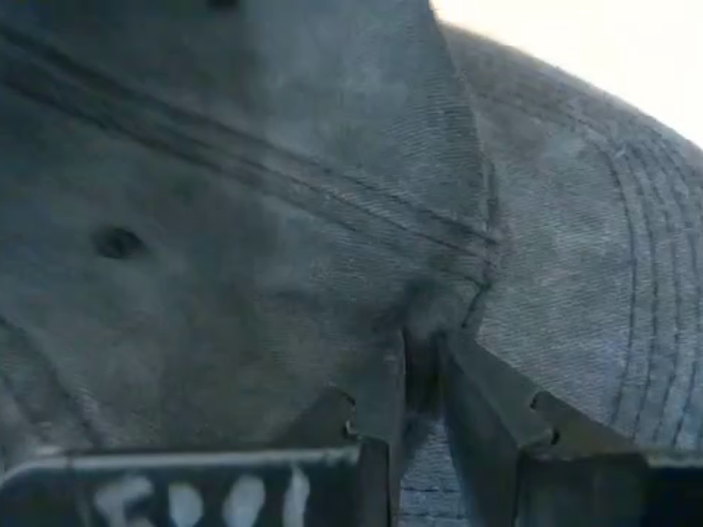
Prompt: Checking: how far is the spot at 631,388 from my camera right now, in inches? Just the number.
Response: 4.7

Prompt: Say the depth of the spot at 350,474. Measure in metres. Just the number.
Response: 0.035

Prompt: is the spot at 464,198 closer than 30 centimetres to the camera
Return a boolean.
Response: true

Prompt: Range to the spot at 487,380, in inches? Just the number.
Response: 3.0

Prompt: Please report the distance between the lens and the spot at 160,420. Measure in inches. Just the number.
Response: 4.3

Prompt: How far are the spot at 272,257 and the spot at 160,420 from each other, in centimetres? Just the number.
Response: 4.5

